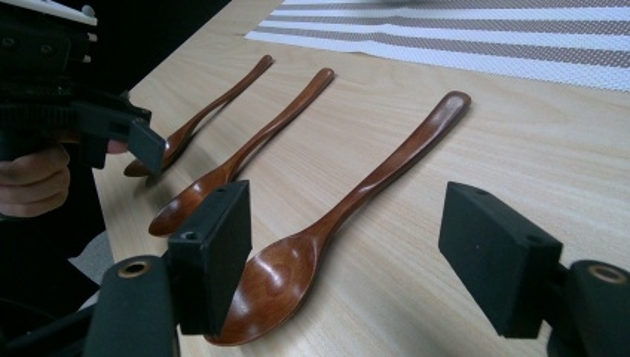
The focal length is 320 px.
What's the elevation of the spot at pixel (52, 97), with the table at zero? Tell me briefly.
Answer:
Relative to the table, the height of the spot at pixel (52, 97) is 104 mm.
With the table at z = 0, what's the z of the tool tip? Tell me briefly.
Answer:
The fingertips are 54 mm off the table.
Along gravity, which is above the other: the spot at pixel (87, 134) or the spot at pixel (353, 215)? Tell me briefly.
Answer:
The one that's higher is the spot at pixel (87, 134).
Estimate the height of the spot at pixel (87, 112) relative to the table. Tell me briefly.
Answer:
The spot at pixel (87, 112) is 85 mm above the table.
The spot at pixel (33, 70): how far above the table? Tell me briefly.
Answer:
Relative to the table, the height of the spot at pixel (33, 70) is 121 mm.
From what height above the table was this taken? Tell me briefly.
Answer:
The camera is 137 mm above the table.
